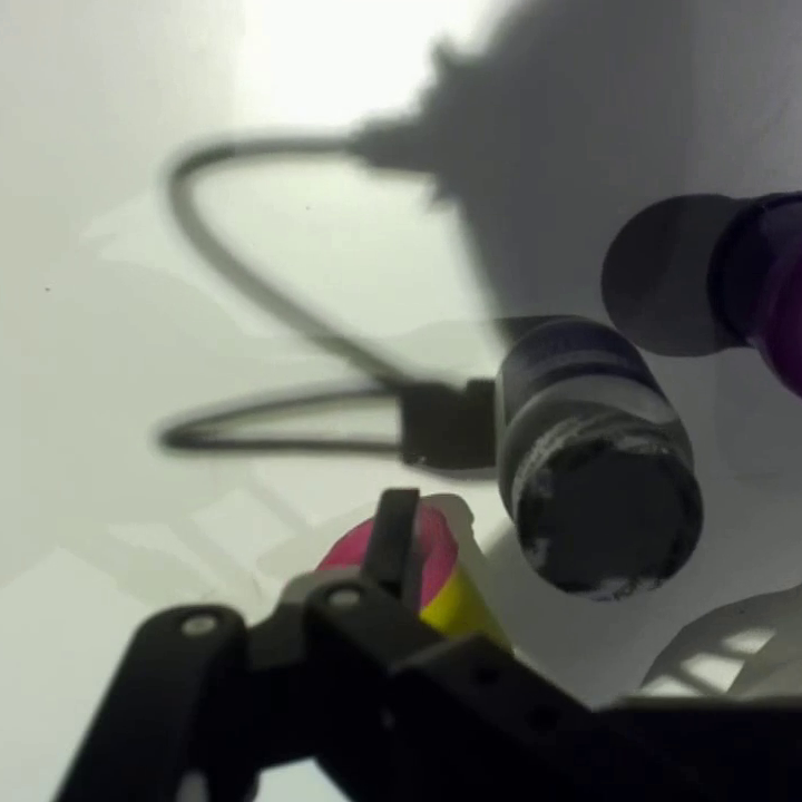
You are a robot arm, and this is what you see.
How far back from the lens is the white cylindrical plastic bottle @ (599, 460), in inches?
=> Maybe 6.5 in.
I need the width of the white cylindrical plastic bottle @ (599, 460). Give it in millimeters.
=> About 44 mm.
